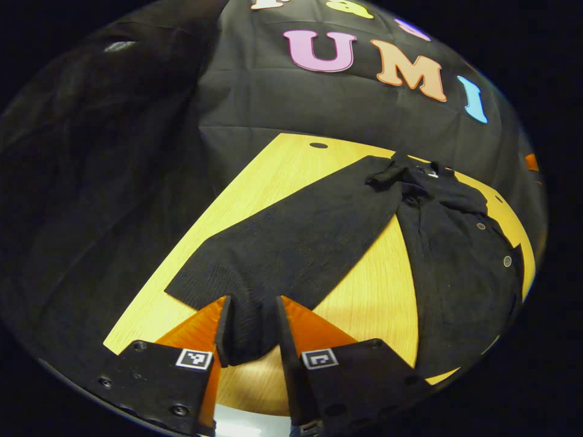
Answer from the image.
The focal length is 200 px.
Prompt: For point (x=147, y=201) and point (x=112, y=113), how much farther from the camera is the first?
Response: 24.4 cm

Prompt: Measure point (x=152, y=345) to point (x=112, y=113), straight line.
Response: 67.8 cm

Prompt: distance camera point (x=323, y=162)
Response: 42.0 cm

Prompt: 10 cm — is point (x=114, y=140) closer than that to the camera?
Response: no

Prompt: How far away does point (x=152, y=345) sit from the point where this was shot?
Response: 5.1 cm

